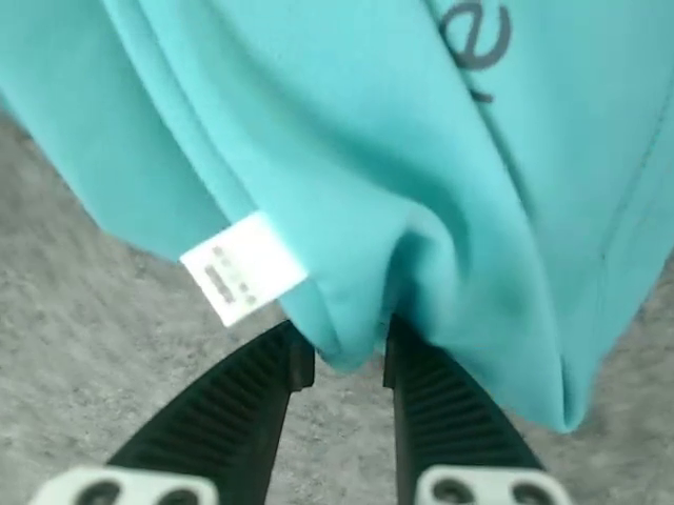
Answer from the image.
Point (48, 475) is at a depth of 159 mm.
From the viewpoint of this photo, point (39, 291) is 130 mm away.
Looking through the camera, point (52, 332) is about 136 mm away.
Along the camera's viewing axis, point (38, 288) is 130 mm out.
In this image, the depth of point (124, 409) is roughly 148 mm.
